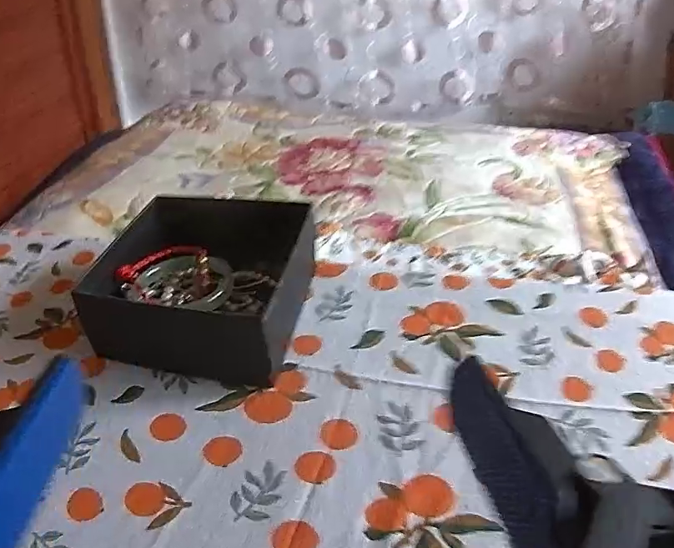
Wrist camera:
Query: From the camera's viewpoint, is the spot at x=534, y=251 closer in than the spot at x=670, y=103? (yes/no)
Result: yes
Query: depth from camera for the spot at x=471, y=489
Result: 23.7cm
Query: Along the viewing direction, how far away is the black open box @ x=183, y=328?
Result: 27.5cm
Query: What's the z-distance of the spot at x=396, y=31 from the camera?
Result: 188.9cm
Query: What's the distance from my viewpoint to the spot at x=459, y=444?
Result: 25.9cm
